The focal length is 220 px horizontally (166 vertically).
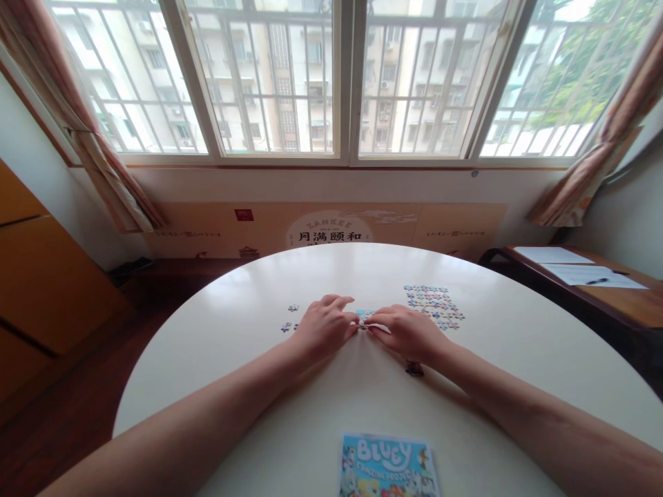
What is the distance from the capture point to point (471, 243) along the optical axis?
1587mm

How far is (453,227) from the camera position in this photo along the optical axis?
1501 mm

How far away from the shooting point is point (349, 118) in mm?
1140

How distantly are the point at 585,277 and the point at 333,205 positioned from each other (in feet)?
4.374

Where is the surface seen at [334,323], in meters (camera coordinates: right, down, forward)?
(0.005, 0.151, 0.333)

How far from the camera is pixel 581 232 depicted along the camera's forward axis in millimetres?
1319

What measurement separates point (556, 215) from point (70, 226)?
2902mm

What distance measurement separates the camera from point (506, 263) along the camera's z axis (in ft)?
4.095

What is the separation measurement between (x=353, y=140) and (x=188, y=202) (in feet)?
3.543

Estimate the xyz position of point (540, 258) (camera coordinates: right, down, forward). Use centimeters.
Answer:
(113.6, 7.7, 116.5)

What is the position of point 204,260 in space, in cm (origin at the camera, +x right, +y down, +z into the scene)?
(-90.1, 11.4, 159.1)

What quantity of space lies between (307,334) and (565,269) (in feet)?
4.615

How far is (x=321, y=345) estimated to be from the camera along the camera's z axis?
314mm

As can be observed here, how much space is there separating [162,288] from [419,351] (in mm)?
1629

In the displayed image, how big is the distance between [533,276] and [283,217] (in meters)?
1.424

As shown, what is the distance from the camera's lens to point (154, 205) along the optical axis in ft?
4.516

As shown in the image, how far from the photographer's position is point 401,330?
1.035ft

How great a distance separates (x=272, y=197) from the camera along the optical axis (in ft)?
4.381
